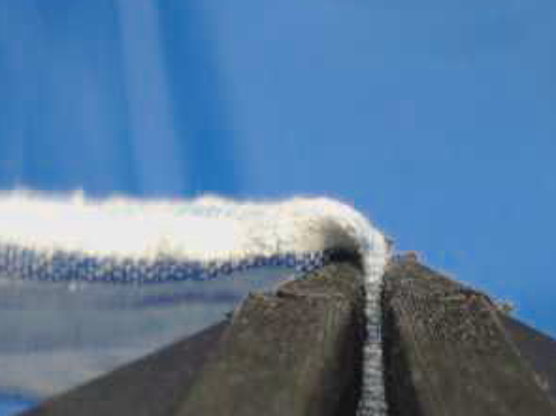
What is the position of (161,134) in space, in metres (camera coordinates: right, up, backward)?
(-0.031, 0.020, -0.324)

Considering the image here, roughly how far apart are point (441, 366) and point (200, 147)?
22.6 centimetres

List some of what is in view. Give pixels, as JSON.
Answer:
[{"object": "towel", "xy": [48, 241]}]

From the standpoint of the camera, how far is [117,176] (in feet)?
1.044

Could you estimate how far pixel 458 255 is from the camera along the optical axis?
30.4 cm

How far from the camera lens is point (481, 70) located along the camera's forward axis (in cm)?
33.2

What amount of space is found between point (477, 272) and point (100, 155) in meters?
0.104

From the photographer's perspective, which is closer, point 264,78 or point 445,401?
point 445,401

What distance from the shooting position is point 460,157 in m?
0.319

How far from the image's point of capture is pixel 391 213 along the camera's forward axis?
0.311 metres

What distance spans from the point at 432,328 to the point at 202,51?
233 millimetres

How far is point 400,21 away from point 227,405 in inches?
10.32

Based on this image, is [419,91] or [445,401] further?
[419,91]

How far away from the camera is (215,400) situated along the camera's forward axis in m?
0.092

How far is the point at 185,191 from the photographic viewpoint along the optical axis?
315 mm

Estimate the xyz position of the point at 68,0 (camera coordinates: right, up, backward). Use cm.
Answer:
(-5.9, 5.9, -34.6)

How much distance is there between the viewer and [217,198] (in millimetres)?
314
